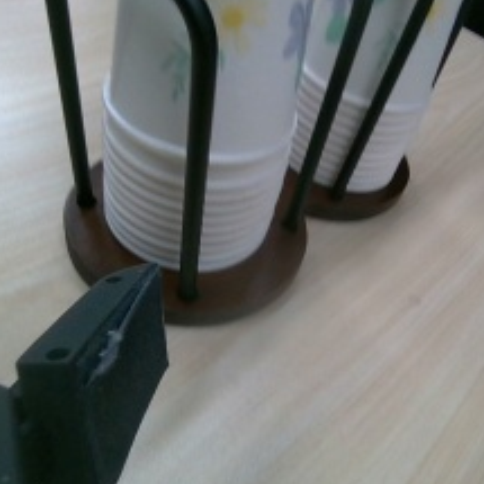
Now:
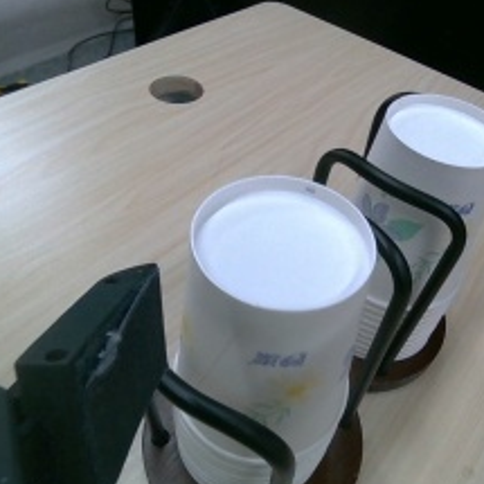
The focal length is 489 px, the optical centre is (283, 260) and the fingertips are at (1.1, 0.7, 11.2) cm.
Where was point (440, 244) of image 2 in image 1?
[406, 11]
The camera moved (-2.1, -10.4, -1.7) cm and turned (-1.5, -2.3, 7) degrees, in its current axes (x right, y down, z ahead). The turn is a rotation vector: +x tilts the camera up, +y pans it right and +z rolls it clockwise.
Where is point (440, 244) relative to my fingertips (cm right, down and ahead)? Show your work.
Same point in image 1: (406, 11)
Lens distortion: small
Without the rotation = (406, 11) rotated by (1.5, 2.3, -7) degrees = (396, -23)
Parallax in y = -23 − 244 = -267 px
Pixels from centre = -23 − 260 = -283 px
Depth = (focal length × move down − pixels from centre × move ahead) / parallax = (489 × (-10.4) − (-283) × (-1.7)) / (-267) = (-5085.6 − 481.1) / (-267) = -5566.7 / (-267) = 20.8 cm
Right of the camera = (x − centre x) × depth / focal length = (440 − 283) × 20.8 / 489 = 6.7 cm
Down from the camera = (y − centre y) × depth / focal length = (244 − 260) × 20.8 / 489 = -0.7 cm
Offset = (right, down, depth) − fingertips = (6.7, -0.7, 20.8) − (1.1, 0.7, 11.2) = (5.6, -1.4, 9.6) cm
Between the fingers? no
